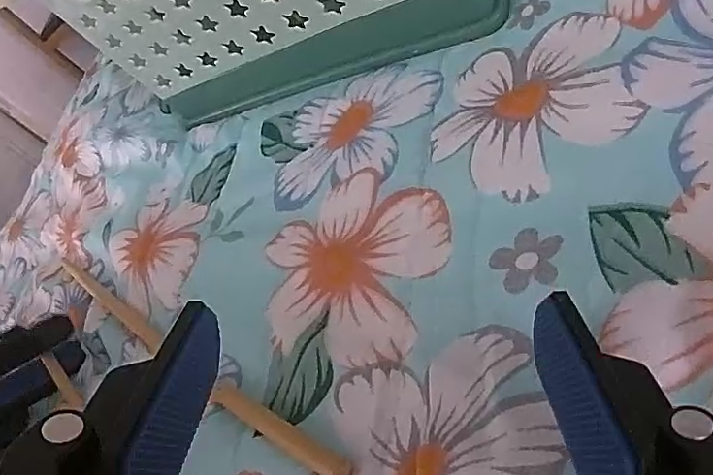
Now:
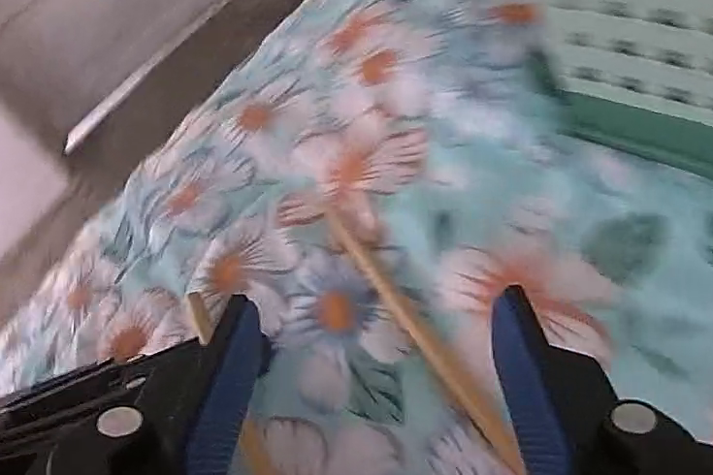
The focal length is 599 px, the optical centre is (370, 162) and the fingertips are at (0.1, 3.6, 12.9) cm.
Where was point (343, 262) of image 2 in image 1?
[71, 286]
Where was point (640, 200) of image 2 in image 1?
[222, 143]
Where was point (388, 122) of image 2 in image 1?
[84, 185]
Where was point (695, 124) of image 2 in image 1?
[232, 71]
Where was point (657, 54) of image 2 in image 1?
[172, 40]
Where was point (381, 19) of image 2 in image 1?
[75, 120]
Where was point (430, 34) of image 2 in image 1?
[96, 113]
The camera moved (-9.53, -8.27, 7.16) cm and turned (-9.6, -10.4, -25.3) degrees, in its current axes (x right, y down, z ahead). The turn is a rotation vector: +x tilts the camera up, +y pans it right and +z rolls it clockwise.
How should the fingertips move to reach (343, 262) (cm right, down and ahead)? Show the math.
Same point in image 1: (71, 286)
Lens distortion: large, but it mostly cancels out here
With the camera's turn undone = (71, 286) rotated by (9.6, 10.4, 25.3) degrees = (194, 76)
Disparity in y = 76 - 262 = -186 px
Pixels from centre = 76 - 162 = -86 px
Depth = (focal length * move down - pixels from centre * move ahead) / disparity = (599 * (-8.27) - (-86) * 7.16) / (-186) = (-4953.73 - (-615.76)) / (-186) = -4337.97 / (-186) = 23.3 cm
Right of the camera = (x - centre x) * depth / focal length = (343 - 370) * 23.3 / 599 = -1.1 cm
Down from the camera = (y - centre y) * depth / focal length = (262 - 162) * 23.3 / 599 = 3.9 cm
Offset = (right, down, depth) - fingertips = (-1.1, 3.9, 23.3) - (0.1, 3.6, 12.9) = (-1.2, 0.3, 10.4) cm
Between the fingers? no
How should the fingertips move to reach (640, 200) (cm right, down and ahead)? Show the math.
Same point in image 1: (222, 143)
Lens distortion: too large to triangulate
Depth ≈ 19.5 cm
Right of the camera ≈ 9.5 cm
Down from the camera ≈ 1.3 cm
Offset = (right, down, depth) - fingertips = (9.5, 1.3, 19.5) - (0.1, 3.6, 12.9) = (9.4, -2.3, 6.6) cm
Between the fingers? no
